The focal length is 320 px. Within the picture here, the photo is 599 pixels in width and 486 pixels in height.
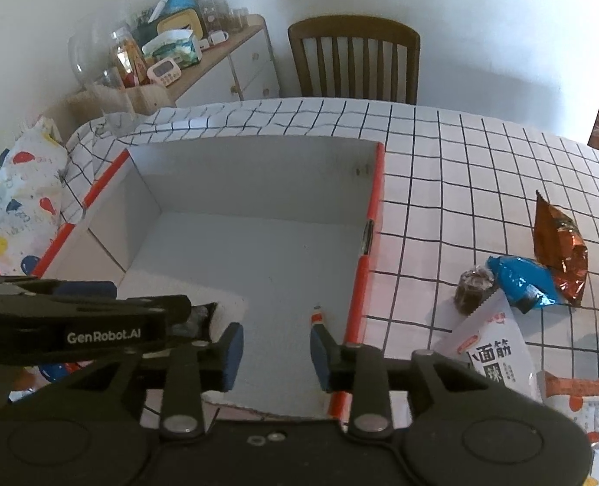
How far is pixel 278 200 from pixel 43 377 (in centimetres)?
31.3

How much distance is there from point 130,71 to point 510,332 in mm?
783

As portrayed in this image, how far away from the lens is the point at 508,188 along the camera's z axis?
0.329m

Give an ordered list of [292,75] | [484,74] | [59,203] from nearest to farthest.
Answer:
[59,203], [484,74], [292,75]

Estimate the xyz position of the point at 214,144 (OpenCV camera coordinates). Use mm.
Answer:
(-78, -93, 286)

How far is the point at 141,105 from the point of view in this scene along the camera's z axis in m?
0.578

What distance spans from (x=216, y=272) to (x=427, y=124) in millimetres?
357

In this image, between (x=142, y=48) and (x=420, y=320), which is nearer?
(x=420, y=320)

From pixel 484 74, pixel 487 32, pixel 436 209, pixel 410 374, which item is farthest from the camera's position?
pixel 484 74

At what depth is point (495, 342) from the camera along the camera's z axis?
191 millimetres

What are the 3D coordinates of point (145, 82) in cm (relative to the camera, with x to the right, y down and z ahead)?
(-33.9, -36.9, 60.5)

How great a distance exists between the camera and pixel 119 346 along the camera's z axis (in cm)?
11.1

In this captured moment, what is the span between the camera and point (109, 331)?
10.6cm

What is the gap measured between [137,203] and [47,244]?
6.03 inches

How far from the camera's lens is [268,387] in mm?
233

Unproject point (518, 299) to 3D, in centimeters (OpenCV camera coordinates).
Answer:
(17.3, 4.2, 20.8)

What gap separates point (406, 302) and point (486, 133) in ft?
1.028

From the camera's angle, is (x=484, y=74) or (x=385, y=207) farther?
(x=484, y=74)

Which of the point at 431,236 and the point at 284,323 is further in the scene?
the point at 431,236

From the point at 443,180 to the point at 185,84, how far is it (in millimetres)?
569

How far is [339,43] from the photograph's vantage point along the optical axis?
91.1 cm

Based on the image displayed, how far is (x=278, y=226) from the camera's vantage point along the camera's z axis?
335 mm

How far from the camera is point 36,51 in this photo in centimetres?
48.0
